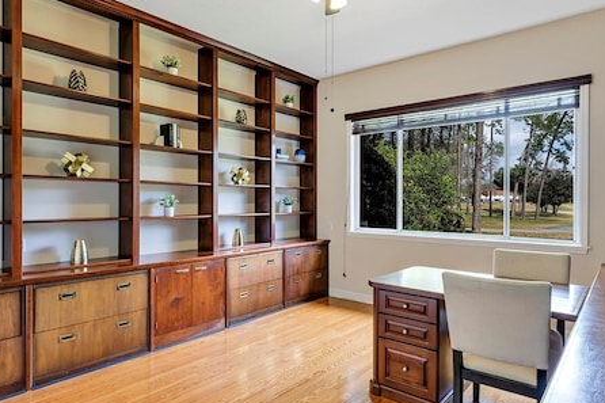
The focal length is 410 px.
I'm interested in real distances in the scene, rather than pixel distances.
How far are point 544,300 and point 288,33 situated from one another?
10.5 feet

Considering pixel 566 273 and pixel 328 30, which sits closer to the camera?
pixel 566 273

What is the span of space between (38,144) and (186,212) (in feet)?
5.09

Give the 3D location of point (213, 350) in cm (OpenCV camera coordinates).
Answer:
(-77, 129, 353)

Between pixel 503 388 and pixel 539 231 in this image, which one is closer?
pixel 503 388

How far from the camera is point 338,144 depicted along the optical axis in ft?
17.8

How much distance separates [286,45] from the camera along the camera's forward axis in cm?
433

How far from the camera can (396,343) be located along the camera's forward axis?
2.62 metres

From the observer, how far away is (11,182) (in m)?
2.78

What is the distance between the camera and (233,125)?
458 cm

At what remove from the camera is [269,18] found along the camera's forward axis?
3660 mm

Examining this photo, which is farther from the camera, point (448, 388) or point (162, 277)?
point (162, 277)

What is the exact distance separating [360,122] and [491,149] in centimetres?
160

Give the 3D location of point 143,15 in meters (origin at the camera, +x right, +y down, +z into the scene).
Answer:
(-1.40, -1.63, 3.54)

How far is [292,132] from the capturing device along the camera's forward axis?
556cm

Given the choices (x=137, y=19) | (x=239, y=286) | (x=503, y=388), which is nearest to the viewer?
(x=503, y=388)

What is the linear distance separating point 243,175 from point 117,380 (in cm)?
249

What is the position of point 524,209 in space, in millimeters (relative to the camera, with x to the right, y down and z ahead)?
(2193, 81, 4156)

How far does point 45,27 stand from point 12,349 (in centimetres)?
242

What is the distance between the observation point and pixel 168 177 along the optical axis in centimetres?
417

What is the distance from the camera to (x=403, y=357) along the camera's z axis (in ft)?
8.55

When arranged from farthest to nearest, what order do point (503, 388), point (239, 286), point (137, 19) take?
point (239, 286)
point (137, 19)
point (503, 388)

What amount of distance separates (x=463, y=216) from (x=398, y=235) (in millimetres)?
746
